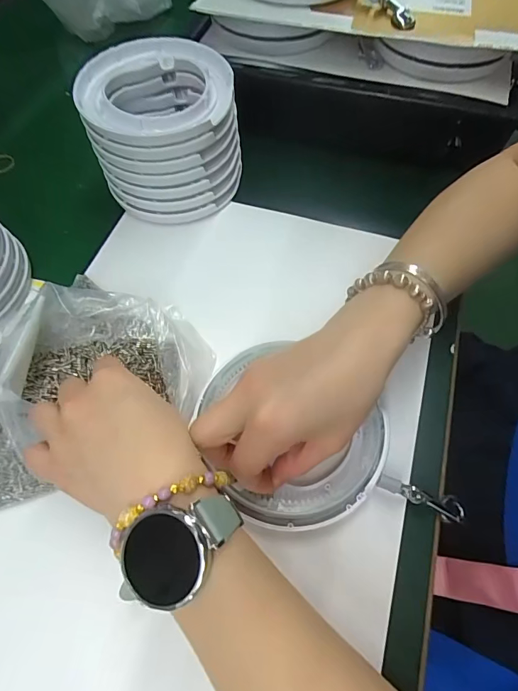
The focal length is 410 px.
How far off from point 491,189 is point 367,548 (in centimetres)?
25.4

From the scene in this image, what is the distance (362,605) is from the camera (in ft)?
0.82

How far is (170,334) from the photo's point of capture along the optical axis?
0.32 meters

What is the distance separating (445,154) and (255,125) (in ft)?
0.65

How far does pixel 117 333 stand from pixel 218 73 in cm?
25.0

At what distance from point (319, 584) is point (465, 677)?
179 millimetres

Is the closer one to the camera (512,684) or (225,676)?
(225,676)

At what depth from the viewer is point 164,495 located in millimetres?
187

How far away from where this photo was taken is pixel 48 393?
30.0 centimetres

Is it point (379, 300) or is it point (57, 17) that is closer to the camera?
point (379, 300)

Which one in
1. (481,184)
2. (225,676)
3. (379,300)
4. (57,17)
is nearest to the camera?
(225,676)

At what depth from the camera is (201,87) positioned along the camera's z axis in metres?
0.38

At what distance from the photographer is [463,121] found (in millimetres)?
371

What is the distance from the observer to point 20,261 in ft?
1.23

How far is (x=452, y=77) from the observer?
1.216 feet

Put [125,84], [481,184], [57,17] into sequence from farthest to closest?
[57,17] → [125,84] → [481,184]

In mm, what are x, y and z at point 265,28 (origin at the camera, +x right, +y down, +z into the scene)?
(6, -288, 371)

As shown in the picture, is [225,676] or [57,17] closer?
[225,676]

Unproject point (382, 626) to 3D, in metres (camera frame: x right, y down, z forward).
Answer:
(0.074, 0.167, 0.243)

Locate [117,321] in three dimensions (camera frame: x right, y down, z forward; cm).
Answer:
(-11.3, -1.9, 32.6)

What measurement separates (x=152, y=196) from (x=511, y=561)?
0.42 m

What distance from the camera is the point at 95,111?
1.119 feet

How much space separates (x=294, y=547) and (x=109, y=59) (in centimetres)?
43.0
